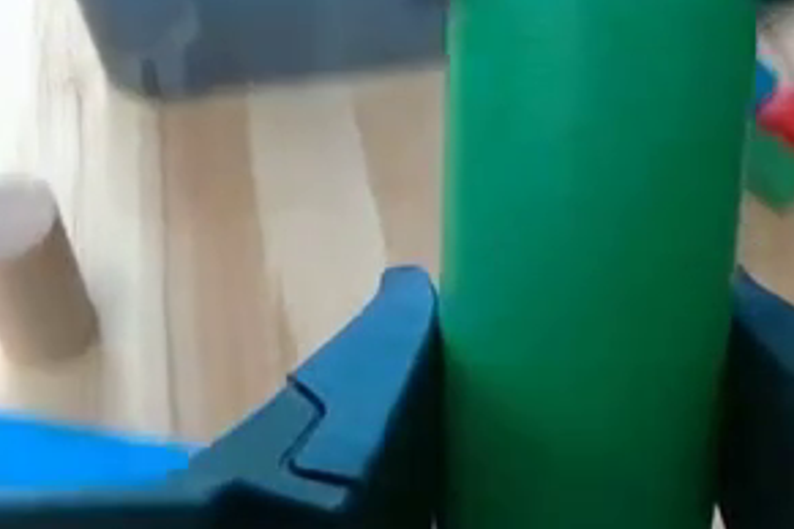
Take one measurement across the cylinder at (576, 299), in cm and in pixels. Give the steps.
Actual size ≈ 2.8 cm
Endpoints: (437, 294), (729, 306)
Size in pixels = sqrt((729 - 437)^2 + (306 - 294)^2) = 292 px
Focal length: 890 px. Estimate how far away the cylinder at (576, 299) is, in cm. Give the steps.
Depth = focal length * actual size / size in pixels = 890 * 2.8 / 292 = 8.5 cm
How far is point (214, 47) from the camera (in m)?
0.353
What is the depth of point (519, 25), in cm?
7.7
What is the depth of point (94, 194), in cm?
32.9
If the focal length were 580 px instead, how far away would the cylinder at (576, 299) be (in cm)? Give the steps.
Depth = focal length * actual size / size in pixels = 580 * 2.8 / 292 = 5.6 cm
